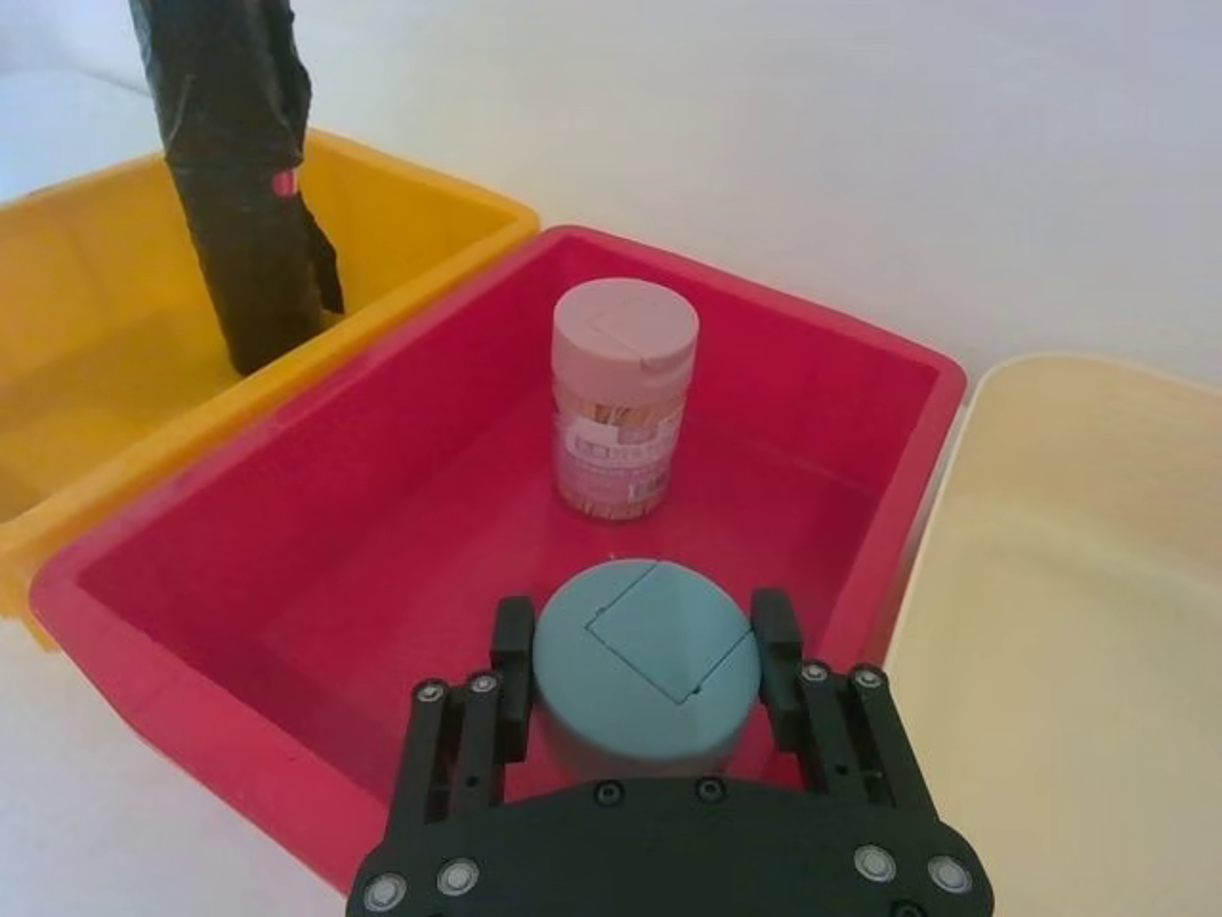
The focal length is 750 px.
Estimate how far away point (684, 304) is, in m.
0.260
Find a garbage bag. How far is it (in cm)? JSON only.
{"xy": [226, 75], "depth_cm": 24.8}
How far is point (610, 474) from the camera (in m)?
0.272
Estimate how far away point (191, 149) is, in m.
0.264
